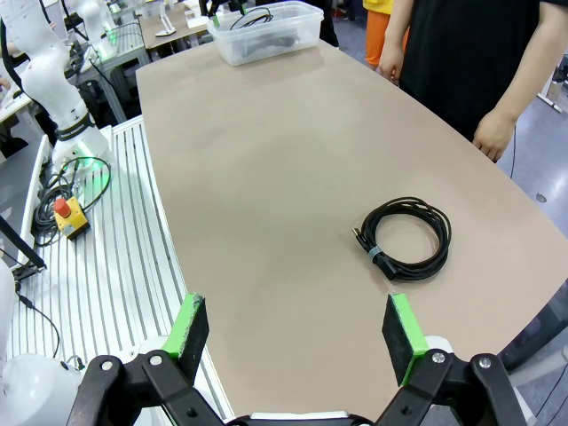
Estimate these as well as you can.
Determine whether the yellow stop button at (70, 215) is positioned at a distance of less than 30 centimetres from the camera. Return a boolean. False
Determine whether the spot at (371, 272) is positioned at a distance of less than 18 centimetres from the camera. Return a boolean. False
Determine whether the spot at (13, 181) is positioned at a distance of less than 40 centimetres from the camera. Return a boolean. False
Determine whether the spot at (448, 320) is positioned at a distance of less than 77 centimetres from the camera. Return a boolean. True
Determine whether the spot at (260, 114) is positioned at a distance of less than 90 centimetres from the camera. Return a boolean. True
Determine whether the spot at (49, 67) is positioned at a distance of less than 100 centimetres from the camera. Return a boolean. True
